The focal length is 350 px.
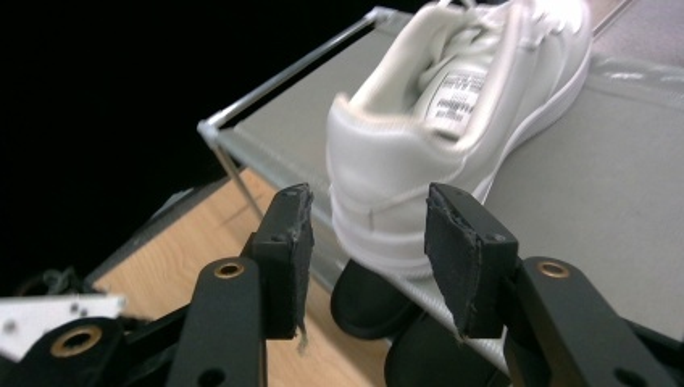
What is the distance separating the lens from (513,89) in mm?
164

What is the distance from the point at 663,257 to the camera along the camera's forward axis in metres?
0.181

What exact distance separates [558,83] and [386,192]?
6.22 inches

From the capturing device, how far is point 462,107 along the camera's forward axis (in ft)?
0.674

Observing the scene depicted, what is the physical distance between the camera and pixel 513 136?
0.217 metres

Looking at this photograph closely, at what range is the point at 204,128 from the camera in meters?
0.351

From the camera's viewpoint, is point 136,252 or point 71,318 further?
point 136,252

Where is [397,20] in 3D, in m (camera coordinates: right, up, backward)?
(0.067, 0.206, -0.415)

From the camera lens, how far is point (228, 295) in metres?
0.062

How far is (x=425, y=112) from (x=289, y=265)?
0.560ft

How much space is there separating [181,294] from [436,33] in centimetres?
43.9

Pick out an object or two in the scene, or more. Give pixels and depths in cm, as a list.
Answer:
- top shelf (599, 181): 21.7 cm

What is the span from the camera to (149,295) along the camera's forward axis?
0.476 m

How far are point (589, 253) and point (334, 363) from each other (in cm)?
27.0

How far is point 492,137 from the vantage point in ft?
0.531

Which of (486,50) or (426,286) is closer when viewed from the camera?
(426,286)

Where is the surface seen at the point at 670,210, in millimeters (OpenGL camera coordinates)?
(185, -10, -195)

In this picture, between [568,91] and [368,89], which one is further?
[568,91]
